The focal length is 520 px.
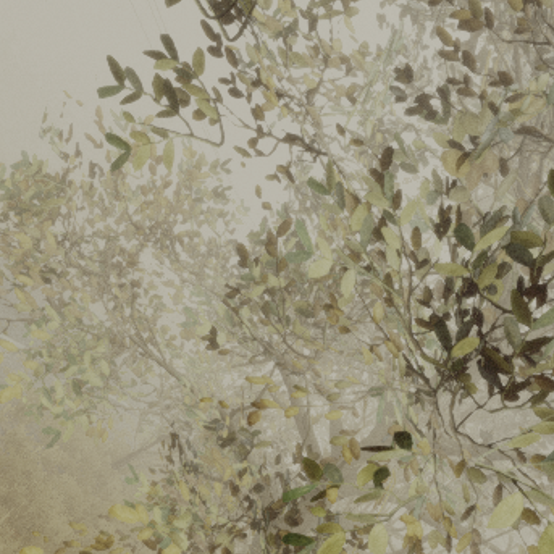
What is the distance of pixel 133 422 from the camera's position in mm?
15968

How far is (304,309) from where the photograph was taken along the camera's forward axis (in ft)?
16.0

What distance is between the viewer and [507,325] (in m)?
2.11

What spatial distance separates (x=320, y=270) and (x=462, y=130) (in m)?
1.56

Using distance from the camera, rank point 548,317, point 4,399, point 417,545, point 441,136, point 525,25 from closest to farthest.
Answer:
point 548,317, point 417,545, point 525,25, point 441,136, point 4,399

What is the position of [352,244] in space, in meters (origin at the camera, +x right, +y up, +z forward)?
(0.41, 0.15, 2.75)

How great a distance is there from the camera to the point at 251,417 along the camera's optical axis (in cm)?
232

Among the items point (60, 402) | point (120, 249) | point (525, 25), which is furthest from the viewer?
point (120, 249)

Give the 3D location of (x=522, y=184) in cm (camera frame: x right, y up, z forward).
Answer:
(257, 92, 535)

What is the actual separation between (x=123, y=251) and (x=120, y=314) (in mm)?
916

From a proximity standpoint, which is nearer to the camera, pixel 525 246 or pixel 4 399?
pixel 525 246

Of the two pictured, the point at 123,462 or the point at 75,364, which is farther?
the point at 123,462

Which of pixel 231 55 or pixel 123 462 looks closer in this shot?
pixel 231 55

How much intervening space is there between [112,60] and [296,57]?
4.45 ft

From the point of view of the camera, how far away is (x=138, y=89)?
10.1 ft

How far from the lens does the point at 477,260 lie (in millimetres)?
2131

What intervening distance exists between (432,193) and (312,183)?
3.84ft

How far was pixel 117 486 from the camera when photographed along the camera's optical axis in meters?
10.4

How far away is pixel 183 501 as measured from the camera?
3915 millimetres

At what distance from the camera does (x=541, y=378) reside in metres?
2.13

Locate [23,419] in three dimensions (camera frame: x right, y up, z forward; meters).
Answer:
(-4.55, -2.63, 9.45)
